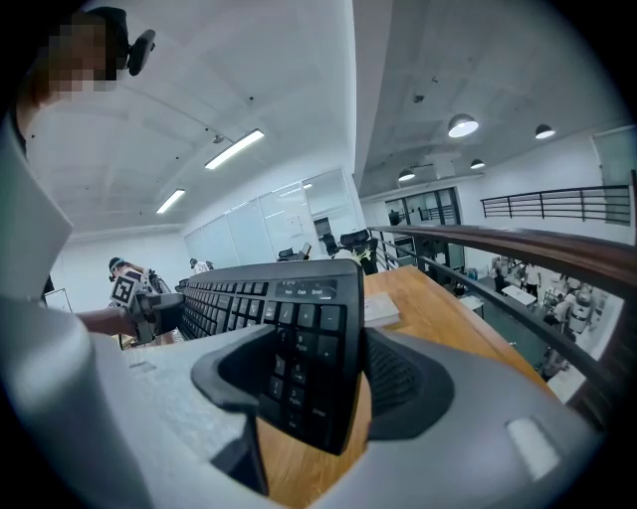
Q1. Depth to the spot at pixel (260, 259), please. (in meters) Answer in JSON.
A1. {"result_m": 3.56}

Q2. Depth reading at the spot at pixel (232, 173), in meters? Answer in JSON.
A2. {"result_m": 3.17}

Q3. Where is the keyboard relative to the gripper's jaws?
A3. The keyboard is held between the gripper's two jaws.

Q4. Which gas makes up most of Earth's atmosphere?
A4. Nitrogen

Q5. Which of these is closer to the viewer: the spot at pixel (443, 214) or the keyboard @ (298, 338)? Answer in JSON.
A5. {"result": "keyboard @ (298, 338)"}

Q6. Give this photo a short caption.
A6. Gripper holding a keyboard in an office

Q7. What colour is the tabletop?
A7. Light wood brown

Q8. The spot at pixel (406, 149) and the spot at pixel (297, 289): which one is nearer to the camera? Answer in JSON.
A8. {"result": "spot at pixel (297, 289)"}

